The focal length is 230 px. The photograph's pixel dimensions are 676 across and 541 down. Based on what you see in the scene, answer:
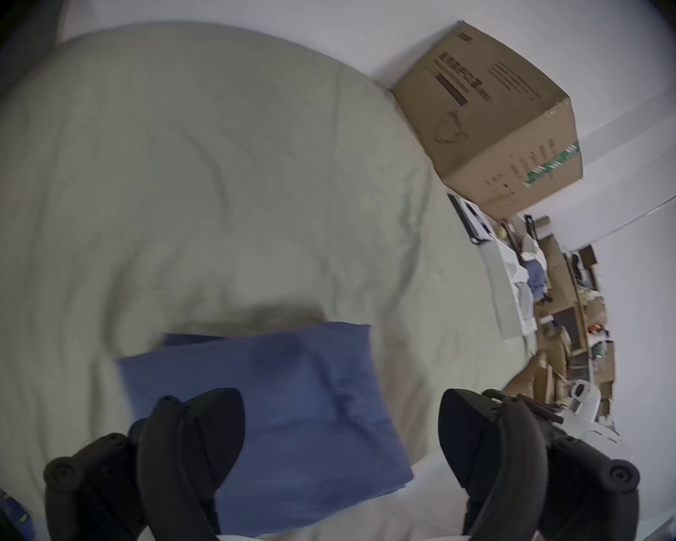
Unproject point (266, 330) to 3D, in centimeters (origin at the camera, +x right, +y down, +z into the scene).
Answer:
(-6.9, 5.8, 21.3)

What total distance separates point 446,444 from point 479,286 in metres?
0.53

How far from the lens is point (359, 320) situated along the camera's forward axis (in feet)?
0.91

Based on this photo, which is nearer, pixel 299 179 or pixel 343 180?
pixel 299 179

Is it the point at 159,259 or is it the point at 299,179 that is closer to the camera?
the point at 159,259

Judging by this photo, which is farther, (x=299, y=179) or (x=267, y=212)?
(x=299, y=179)

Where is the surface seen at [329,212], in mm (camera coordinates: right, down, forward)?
(-12, -82, 318)

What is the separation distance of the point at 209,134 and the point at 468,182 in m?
0.72

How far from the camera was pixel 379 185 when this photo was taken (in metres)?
0.42

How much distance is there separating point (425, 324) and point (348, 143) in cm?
36.5

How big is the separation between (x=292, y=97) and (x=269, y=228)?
33.6 cm

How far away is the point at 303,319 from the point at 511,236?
3.411ft

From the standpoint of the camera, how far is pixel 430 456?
0.835 feet

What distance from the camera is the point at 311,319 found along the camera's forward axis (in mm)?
244

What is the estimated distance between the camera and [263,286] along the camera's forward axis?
229 mm

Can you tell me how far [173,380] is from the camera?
0.11 m

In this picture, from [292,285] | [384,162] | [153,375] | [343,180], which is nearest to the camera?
[153,375]

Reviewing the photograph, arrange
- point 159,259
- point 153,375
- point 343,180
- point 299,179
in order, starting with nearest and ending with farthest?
point 153,375 < point 159,259 < point 299,179 < point 343,180

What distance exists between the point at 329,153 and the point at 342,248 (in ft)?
0.62

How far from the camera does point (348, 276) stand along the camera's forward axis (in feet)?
0.96

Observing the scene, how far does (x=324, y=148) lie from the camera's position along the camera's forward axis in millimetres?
371

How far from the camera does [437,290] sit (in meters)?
0.40

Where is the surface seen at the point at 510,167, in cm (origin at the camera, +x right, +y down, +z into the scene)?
(54.4, -34.2, 56.1)
